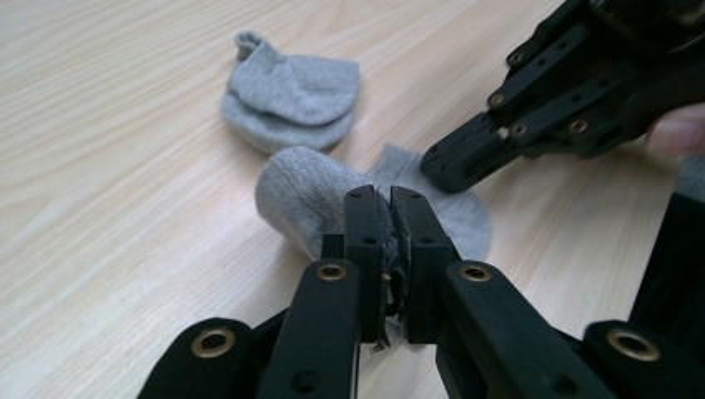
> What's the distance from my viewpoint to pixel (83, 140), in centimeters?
18.9 centimeters
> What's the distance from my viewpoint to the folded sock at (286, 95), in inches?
7.8 inches
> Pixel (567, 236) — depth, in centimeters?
18.6 centimeters
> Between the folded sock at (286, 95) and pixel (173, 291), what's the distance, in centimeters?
11.3 centimeters
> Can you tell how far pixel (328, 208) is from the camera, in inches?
4.4 inches
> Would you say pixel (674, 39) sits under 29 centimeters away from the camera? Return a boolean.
true
